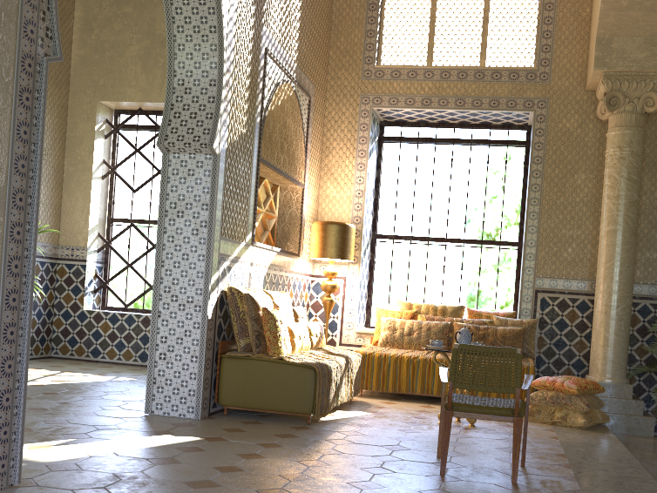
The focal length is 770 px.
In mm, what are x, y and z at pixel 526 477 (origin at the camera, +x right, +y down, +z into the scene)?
(1839, 2143, 6957)

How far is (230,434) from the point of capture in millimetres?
8168

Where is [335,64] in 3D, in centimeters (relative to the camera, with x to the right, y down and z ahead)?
(14, -325, 1415)

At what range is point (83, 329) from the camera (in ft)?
48.7

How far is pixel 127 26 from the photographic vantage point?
1514 centimetres

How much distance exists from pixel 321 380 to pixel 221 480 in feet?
10.3

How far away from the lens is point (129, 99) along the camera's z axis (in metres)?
15.0

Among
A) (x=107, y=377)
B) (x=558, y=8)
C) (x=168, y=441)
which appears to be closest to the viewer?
(x=168, y=441)

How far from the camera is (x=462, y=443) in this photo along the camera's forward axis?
8.52 meters

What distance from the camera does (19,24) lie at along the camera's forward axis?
18.1ft

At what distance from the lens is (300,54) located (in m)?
12.3

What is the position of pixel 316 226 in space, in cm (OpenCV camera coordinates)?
(-19, -32, 1288)

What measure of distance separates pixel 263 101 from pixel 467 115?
15.4 feet

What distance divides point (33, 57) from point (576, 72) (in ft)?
32.6

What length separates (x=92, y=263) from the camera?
49.7ft

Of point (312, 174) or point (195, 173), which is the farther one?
point (312, 174)

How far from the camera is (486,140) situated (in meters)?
14.4

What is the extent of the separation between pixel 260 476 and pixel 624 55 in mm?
9018

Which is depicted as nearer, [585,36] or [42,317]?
[585,36]

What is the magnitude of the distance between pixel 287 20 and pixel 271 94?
1311mm

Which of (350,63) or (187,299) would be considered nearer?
(187,299)

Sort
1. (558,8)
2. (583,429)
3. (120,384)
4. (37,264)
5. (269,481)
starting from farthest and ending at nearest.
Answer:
1. (37,264)
2. (558,8)
3. (120,384)
4. (583,429)
5. (269,481)

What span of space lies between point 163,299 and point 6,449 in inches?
149
